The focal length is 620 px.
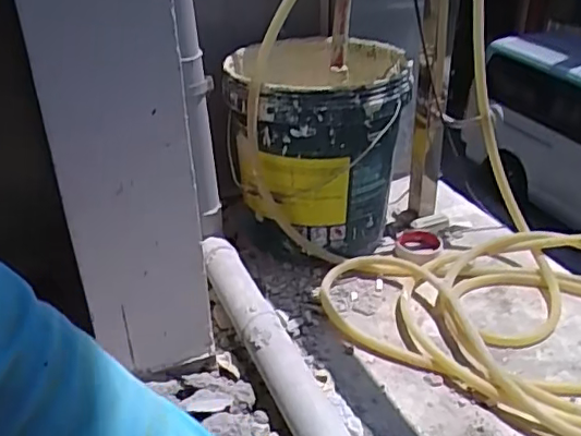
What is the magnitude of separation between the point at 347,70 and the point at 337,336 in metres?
0.475

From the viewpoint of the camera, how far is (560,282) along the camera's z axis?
102.3 centimetres

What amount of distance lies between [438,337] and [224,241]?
35.9 centimetres

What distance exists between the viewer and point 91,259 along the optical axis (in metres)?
0.711

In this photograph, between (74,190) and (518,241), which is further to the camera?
(518,241)

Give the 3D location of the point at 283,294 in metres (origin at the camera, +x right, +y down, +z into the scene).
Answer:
(-0.011, 0.125, 1.004)

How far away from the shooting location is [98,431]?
27.6 cm

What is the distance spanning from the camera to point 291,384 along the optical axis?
2.442ft

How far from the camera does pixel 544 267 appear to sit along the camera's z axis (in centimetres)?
104.3

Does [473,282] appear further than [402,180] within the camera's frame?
No

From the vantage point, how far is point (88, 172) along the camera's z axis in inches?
26.31

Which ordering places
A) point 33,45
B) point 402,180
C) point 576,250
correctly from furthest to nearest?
point 402,180 → point 576,250 → point 33,45

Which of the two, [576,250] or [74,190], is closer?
[74,190]

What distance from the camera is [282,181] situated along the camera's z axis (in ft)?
3.247

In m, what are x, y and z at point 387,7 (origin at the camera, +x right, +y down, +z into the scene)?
(0.168, -0.366, 1.093)

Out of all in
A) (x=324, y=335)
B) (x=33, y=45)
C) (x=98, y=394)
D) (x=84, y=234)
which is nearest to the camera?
(x=98, y=394)

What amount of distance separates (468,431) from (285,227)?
1.397ft

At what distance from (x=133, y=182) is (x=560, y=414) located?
1.981 ft

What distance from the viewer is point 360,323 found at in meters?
0.954

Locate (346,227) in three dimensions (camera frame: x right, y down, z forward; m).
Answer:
(0.093, 0.016, 1.040)

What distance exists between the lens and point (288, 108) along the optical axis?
92.2 cm

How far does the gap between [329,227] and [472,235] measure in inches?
12.04

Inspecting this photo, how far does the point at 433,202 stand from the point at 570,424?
0.529 meters
